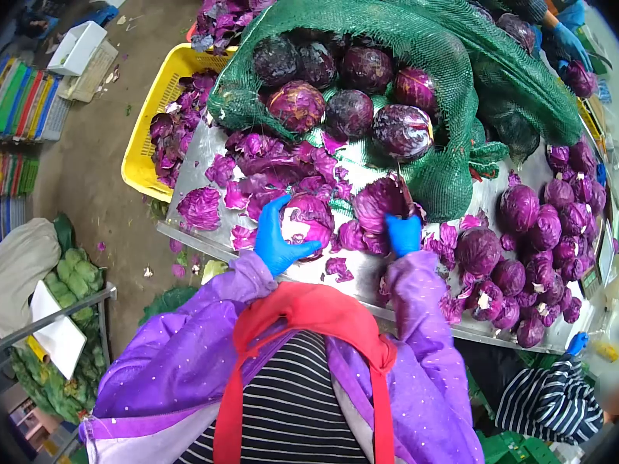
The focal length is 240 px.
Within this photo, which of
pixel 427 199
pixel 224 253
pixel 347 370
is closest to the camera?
pixel 347 370

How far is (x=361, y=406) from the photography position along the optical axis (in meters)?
0.17

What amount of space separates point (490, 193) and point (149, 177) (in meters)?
1.17

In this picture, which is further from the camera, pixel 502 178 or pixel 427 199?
pixel 502 178

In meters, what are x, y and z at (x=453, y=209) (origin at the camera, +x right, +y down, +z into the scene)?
(0.277, -0.044, 0.396)

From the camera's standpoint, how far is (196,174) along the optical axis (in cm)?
49.0

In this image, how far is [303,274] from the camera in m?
0.57

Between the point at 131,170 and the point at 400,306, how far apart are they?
0.98 meters

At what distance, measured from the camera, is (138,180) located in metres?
0.73

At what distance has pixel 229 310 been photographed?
0.28 metres

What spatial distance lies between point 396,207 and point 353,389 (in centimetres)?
35.9

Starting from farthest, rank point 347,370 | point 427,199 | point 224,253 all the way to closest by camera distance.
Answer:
point 224,253
point 427,199
point 347,370

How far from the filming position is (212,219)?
1.616 feet

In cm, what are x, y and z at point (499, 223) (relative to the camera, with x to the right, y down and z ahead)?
(52.4, -2.5, 50.4)

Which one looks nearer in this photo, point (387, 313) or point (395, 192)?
point (395, 192)

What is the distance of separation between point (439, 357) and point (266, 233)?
1.149ft

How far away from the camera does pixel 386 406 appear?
0.561ft

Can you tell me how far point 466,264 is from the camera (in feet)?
1.51

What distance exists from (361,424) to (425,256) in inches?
11.95

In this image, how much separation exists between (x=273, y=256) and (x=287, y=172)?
0.18 m

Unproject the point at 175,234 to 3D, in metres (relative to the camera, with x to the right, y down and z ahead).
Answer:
(-0.297, 0.004, 0.471)

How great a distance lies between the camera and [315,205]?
0.42m
